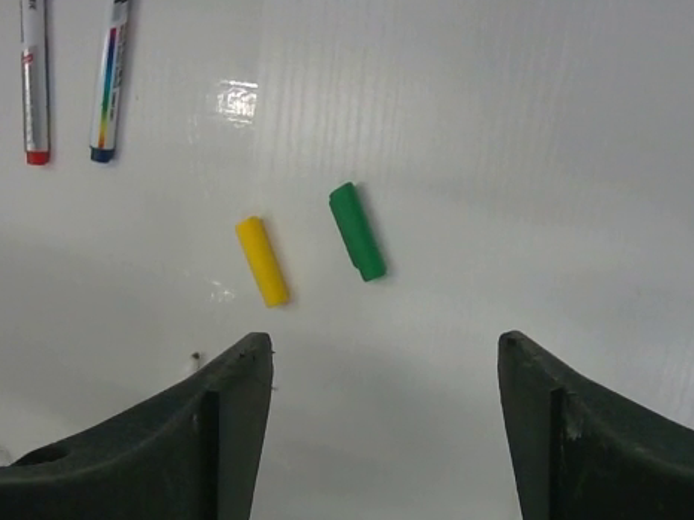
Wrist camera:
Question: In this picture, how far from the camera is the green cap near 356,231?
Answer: 0.248 m.

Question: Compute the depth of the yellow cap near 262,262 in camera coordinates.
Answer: 0.271 m from the camera.

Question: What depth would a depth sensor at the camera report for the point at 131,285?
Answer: It's about 0.316 m away.

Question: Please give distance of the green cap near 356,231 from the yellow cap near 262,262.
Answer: That's roughly 0.050 m.

